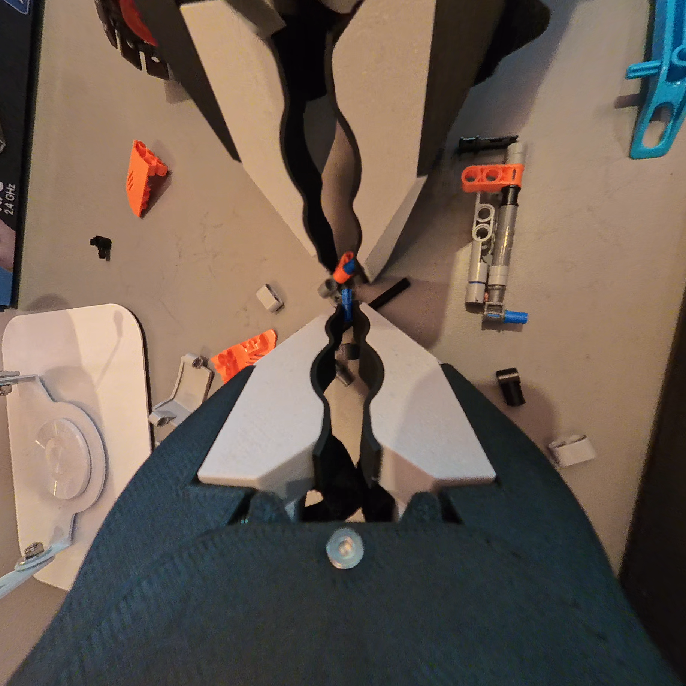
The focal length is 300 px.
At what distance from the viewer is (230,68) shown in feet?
0.280

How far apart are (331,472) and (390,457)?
33 millimetres

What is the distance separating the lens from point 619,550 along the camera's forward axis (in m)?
0.125

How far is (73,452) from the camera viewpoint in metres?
0.230

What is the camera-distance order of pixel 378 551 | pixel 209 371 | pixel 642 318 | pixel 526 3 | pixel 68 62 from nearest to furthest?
pixel 378 551
pixel 526 3
pixel 642 318
pixel 209 371
pixel 68 62

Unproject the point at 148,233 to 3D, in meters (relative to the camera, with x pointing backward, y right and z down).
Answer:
(-0.207, -0.132, -0.075)

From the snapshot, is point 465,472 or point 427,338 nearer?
point 465,472

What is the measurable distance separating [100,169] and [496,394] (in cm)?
29.9

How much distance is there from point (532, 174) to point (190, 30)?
0.133 m

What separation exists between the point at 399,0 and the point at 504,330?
0.383ft

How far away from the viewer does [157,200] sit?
0.665ft

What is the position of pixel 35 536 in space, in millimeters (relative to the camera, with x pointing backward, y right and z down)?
(-264, -261, 164)

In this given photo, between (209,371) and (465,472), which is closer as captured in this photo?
(465,472)

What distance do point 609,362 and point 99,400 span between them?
31.1cm

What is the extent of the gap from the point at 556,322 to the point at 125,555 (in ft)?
0.515

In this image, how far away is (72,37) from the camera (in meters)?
0.221

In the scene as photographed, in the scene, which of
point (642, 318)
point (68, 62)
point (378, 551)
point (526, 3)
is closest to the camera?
point (378, 551)

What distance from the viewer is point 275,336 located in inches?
6.88

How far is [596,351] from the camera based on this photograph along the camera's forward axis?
0.124m

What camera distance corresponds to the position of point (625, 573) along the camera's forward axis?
0.123m

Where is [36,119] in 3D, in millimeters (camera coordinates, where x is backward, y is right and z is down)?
(-241, -242, -177)

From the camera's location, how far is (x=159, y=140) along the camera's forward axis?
0.199 meters
